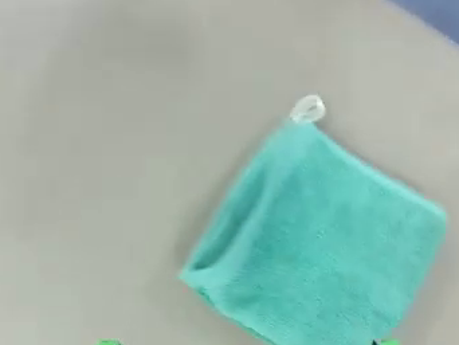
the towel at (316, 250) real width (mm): 177
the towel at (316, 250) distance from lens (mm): 394
